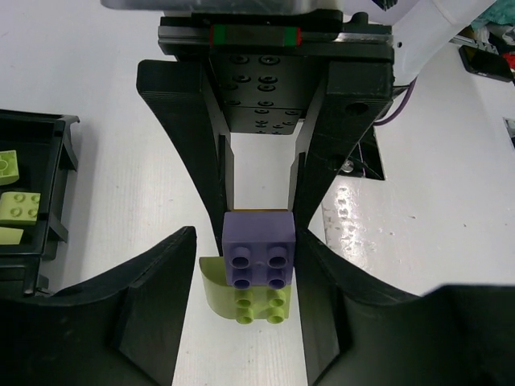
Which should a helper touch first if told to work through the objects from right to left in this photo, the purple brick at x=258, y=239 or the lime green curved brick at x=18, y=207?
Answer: The purple brick
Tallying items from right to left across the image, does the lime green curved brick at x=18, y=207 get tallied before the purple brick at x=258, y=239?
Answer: No
